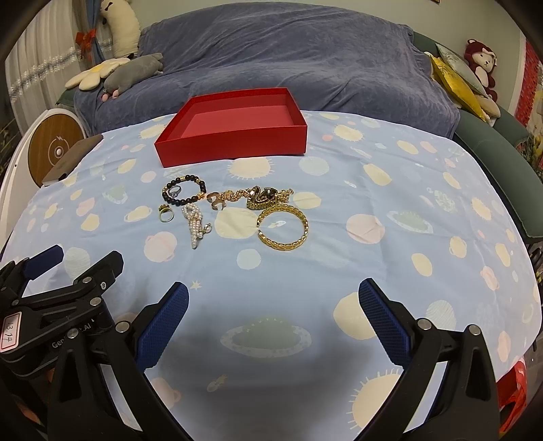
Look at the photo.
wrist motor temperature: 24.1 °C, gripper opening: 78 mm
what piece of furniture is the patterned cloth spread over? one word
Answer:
table
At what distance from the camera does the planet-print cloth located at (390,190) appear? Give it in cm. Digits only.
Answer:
27.0
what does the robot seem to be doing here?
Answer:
it looks like it's putting the jewelry away in the open red box.
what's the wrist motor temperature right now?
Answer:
the wrist motor is at 24.1 °C.
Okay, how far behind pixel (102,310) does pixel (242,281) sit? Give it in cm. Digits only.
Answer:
11.9
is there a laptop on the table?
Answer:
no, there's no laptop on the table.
